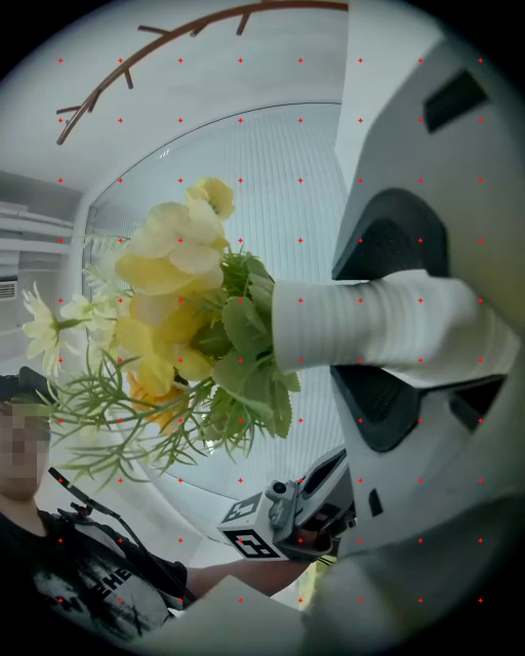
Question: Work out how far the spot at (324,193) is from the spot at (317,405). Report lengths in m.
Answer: 0.72 metres

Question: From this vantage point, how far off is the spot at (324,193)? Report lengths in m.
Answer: 0.39 metres

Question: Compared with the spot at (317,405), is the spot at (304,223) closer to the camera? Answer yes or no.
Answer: yes

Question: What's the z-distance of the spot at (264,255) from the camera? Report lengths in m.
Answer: 0.48 metres

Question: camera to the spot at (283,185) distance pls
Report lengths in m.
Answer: 0.42 metres

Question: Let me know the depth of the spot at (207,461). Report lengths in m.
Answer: 0.71 metres

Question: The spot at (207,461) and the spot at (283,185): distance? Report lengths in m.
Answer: 1.37 metres

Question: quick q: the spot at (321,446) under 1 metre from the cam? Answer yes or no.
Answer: yes

